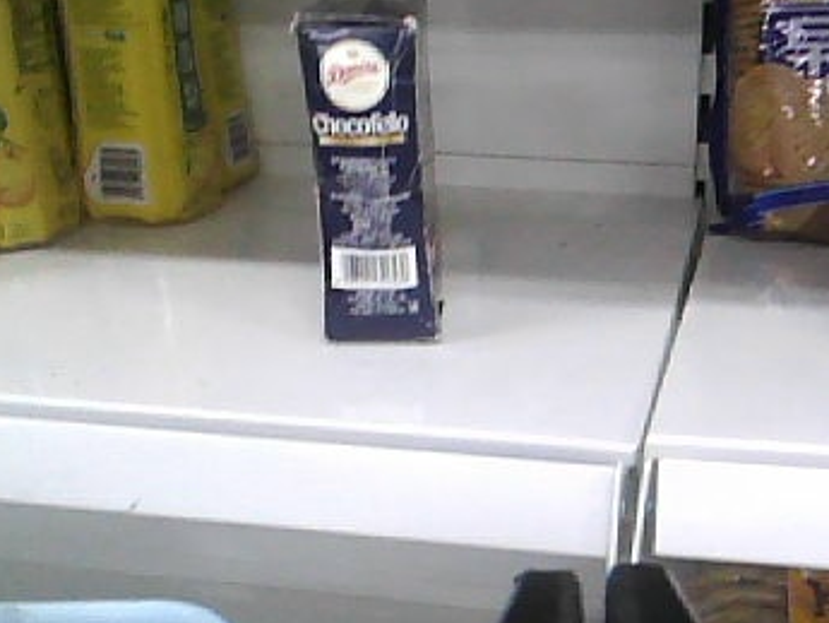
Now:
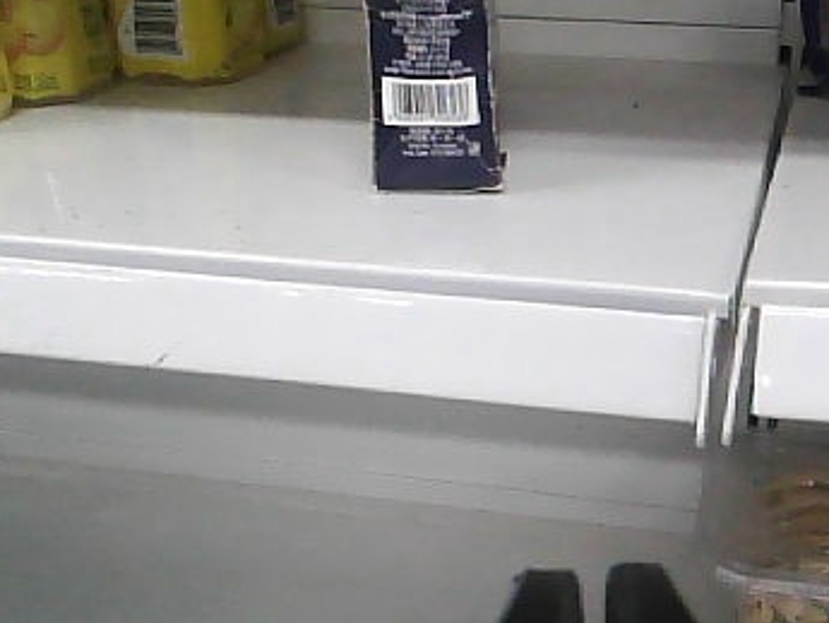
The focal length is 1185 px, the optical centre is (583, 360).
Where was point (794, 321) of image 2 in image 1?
[689, 470]
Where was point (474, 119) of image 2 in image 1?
[413, 282]
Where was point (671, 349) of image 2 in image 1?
[585, 492]
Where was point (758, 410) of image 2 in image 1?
[658, 548]
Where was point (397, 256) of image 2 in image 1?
[347, 411]
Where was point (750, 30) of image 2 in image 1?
[667, 167]
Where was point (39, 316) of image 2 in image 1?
[24, 470]
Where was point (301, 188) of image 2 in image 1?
[259, 340]
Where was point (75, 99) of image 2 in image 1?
[45, 244]
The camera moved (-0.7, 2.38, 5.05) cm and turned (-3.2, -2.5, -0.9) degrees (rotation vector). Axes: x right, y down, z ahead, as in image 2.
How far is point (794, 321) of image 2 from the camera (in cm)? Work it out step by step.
Same point in image 1: (689, 470)
Lens distortion: small
Without the rotation = (689, 470) rotated by (3.2, 2.5, 0.9) degrees = (740, 406)
Shift in y = 406 − 321 = 85 px
Pixels from centre = 406 − 360 = 46 px
Depth = (focal length × move down − pixels from centre × move ahead) / shift = (1185 × 2.38 − 46 × 5.05) / 85 = (2820.3 − 232.3) / 85 = 2588 / 85 = 30.4 cm
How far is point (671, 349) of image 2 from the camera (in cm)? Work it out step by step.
Same point in image 1: (585, 492)
Lens distortion: small
Without the rotation = (585, 492) rotated by (3.2, 2.5, 0.9) degrees = (635, 426)
Shift in y = 426 − 349 = 77 px
Pixels from centre = 426 − 360 = 66 px
Depth = (focal length × move down − pixels from centre × move ahead) / shift = (1185 × 2.38 − 66 × 5.05) / 77 = (2820.3 − 333.3) / 77 = 2487 / 77 = 32.3 cm
